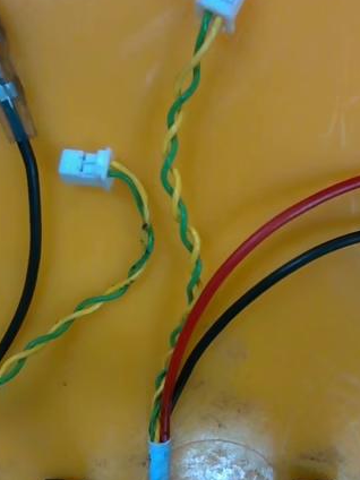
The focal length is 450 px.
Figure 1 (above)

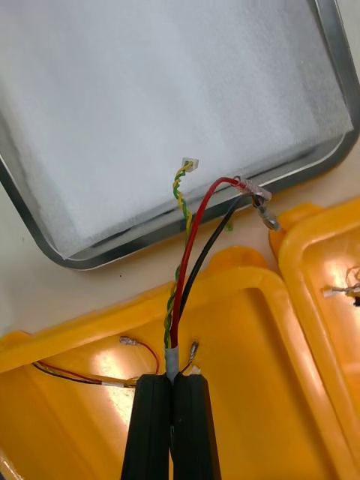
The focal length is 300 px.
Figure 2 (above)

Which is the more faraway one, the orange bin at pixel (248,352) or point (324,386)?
That's the orange bin at pixel (248,352).

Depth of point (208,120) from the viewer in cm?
Around 22.4 centimetres.

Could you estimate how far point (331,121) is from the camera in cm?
I'd estimate 21.1 centimetres.

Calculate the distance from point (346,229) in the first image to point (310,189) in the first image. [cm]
Estimated: 1.0 centimetres.

